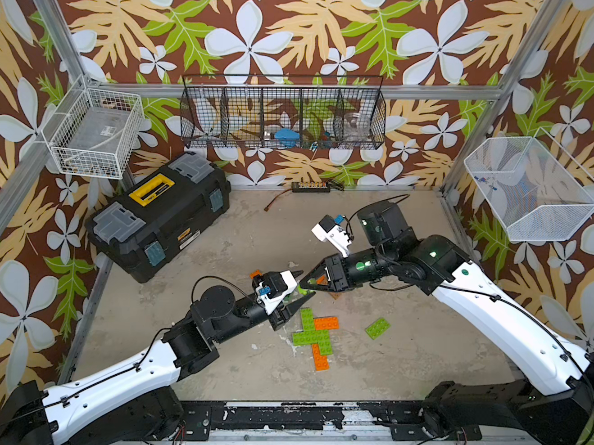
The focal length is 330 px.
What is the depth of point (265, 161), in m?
1.18
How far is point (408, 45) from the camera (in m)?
0.87
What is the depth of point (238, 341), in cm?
89.0
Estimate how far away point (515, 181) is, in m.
0.91
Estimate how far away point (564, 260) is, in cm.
75.4
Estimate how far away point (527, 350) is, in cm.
41.9
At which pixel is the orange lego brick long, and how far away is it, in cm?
(321, 362), 84.3 cm
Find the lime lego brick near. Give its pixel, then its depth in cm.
(377, 329), 90.1 cm
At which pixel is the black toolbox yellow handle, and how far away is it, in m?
(136, 233), 0.878 m
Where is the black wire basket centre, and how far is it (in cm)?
(249, 110), 100.2 cm
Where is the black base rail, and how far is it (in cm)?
(402, 421), 75.7 cm
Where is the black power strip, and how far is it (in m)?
(296, 187), 1.225 m
